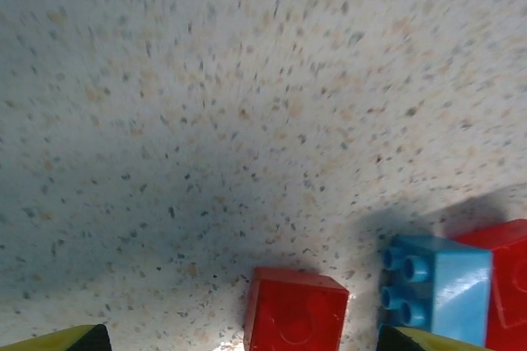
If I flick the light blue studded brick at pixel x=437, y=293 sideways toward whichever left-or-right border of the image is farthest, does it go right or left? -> left
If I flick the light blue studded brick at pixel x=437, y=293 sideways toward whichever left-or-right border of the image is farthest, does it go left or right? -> left
